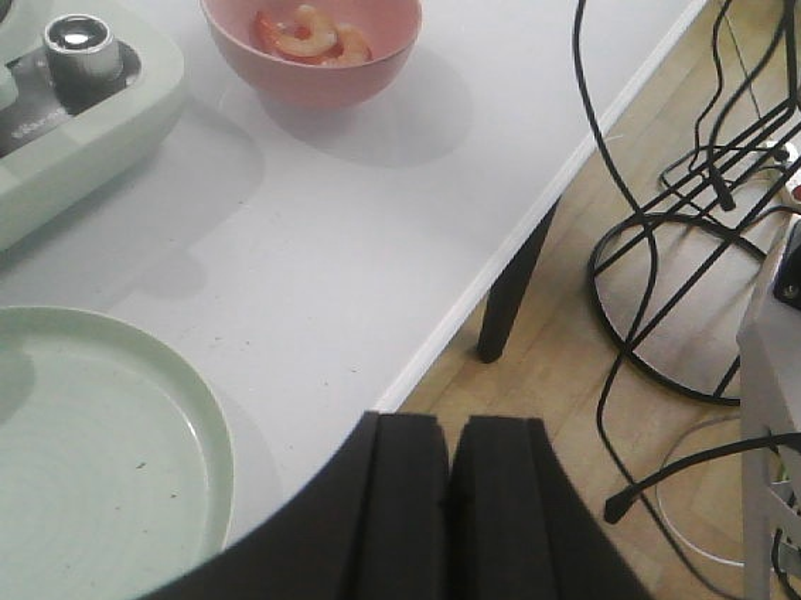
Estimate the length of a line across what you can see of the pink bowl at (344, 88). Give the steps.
Real size ≈ 10.7 cm
Opposite edges: (222, 54), (408, 54)
Apparent size = 408 - 222 = 186 px
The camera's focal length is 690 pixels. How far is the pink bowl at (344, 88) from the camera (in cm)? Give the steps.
Distance = focal length * real size / apparent size = 690 * 10.7 / 186 = 39.7 cm
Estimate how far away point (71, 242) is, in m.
0.370
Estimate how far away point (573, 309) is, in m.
1.406
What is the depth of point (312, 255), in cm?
39.5
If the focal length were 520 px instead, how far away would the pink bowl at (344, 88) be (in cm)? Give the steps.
Distance = focal length * real size / apparent size = 520 * 10.7 / 186 = 29.9 cm
